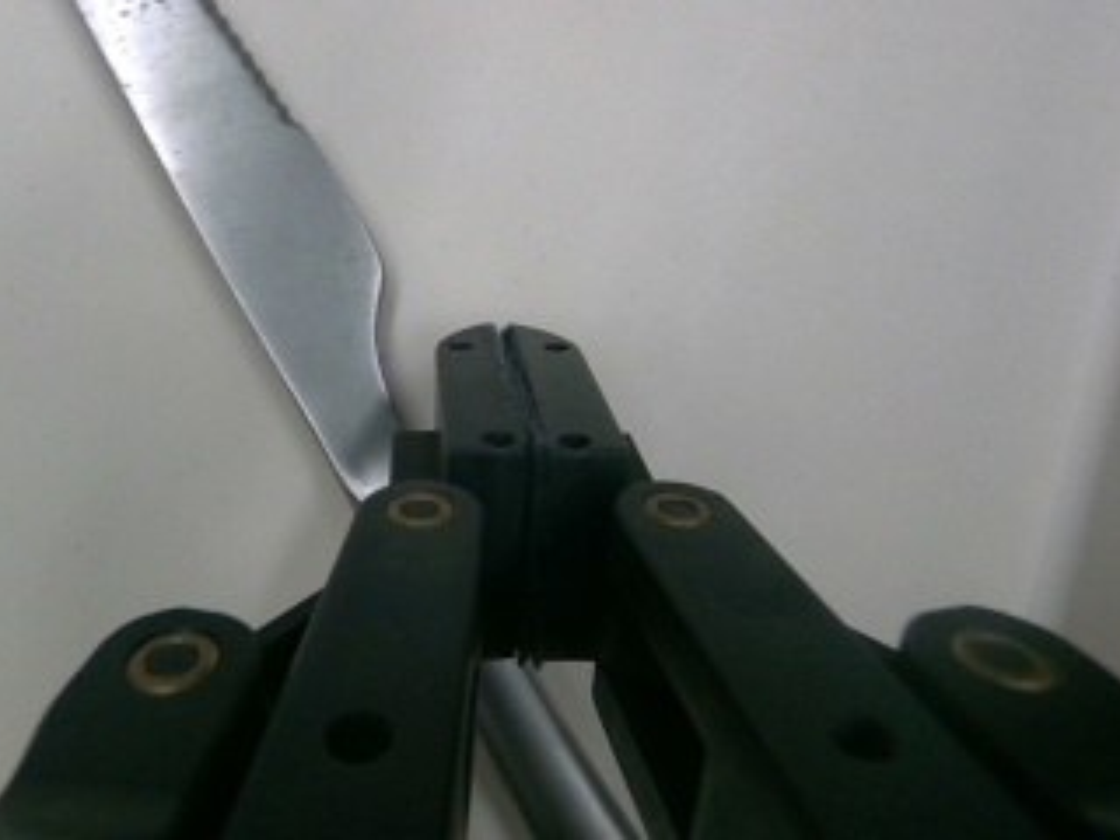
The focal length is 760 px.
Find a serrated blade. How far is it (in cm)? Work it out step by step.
Pixel: (271, 229)
Edge pixels: (210, 256), (337, 182)
Size in pixels = √((337 − 210)² + (256 − 182)²) = 147 px
Real size ≈ 2.1 cm
Depth = focal length × real size ÷ size in pixels = 760 × 2.1 ÷ 147 = 10.9 cm
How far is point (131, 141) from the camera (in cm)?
10.8
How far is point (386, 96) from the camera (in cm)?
11.2
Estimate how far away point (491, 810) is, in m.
0.10
